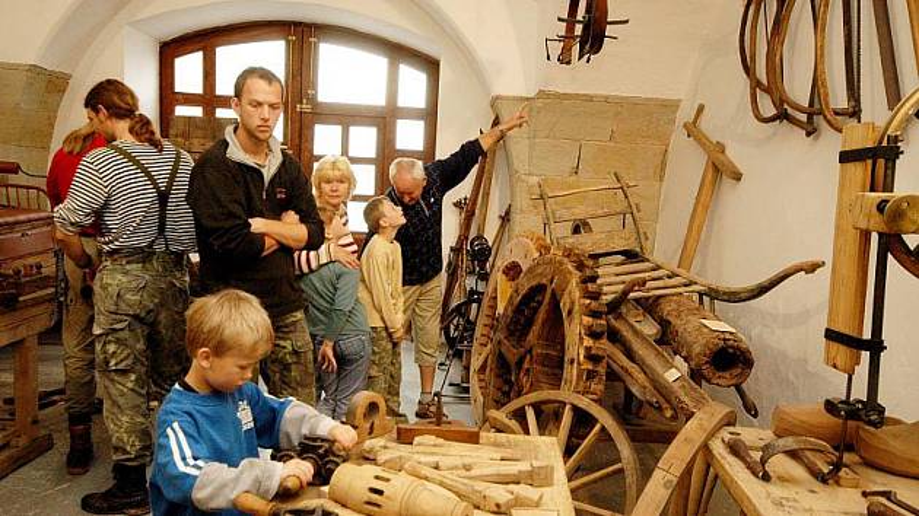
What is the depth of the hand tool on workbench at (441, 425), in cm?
209.8
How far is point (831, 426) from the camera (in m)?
2.071
